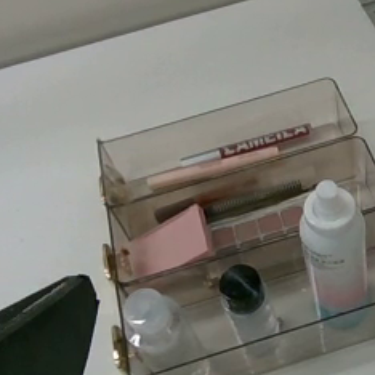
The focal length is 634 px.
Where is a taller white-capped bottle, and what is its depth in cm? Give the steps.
Pixel: (334, 250)
Opposite edges: (303, 252), (364, 240)
Size in pixels = sqrt((364 - 303)**2 + (252 - 240)**2) = 62 px
Real size ~ 4.1 cm
Distance from the camera = focal length * real size / size in pixels = 634 * 4.1 / 62 = 41.9 cm
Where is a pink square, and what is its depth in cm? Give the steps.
Pixel: (172, 240)
Opposite edges: (130, 254), (208, 228)
Size in pixels = sqrt((208 - 130)**2 + (254 - 228)**2) = 82 px
Real size ~ 7.1 cm
Distance from the camera = focal length * real size / size in pixels = 634 * 7.1 / 82 = 54.9 cm
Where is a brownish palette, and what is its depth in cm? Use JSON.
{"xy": [258, 231], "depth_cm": 54.3}
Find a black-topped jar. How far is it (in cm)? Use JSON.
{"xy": [242, 289], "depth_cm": 43.1}
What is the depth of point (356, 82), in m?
0.667
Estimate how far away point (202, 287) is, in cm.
52.6
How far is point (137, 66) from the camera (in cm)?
73.0
